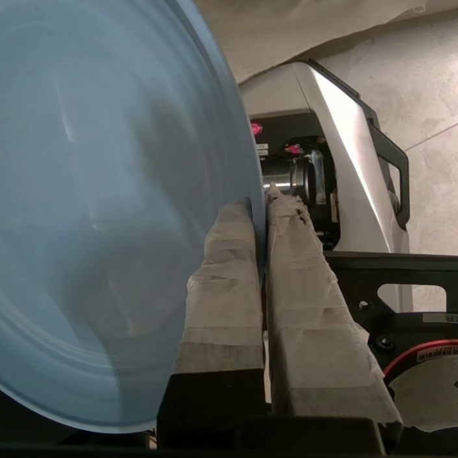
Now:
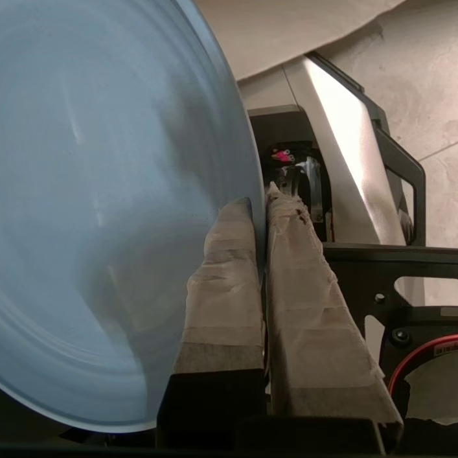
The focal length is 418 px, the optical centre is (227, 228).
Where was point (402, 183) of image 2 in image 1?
[390, 167]
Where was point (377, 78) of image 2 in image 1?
[368, 86]
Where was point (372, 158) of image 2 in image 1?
[369, 151]
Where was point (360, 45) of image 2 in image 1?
[353, 59]
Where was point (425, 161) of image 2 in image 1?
[408, 151]
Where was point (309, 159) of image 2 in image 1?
[314, 152]
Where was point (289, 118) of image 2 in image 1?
[303, 119]
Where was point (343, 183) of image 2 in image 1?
[346, 172]
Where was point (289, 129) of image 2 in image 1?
[299, 126]
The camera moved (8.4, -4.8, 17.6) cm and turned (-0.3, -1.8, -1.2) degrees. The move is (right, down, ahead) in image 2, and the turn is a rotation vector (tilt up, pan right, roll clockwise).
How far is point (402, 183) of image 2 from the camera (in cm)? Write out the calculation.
Same point in image 1: (390, 167)
Lens distortion: small
Corrected for the turn = (390, 167) rotated by (0.3, 1.8, 1.2) degrees = (407, 168)
Disparity in y = 168 − 183 = -15 px
Pixels from centre = 168 − 228 = -60 px
Depth = (focal length × move down − pixels from centre × move ahead) ÷ disparity = (418 × (-4.8) − (-60) × 17.6) ÷ (-15) = (-2006.4 − (-1056)) ÷ (-15) = -950.4 ÷ (-15) = 63.4 cm
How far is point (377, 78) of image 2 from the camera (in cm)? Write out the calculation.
Same point in image 1: (368, 86)
Lens distortion: small
Corrected for the turn = (368, 86) rotated by (0.3, 1.8, 1.2) degrees = (386, 85)
Disparity in x = 386 − 377 = 9 px, too small to triangulate
Estimated depth ≈ 79.3 cm
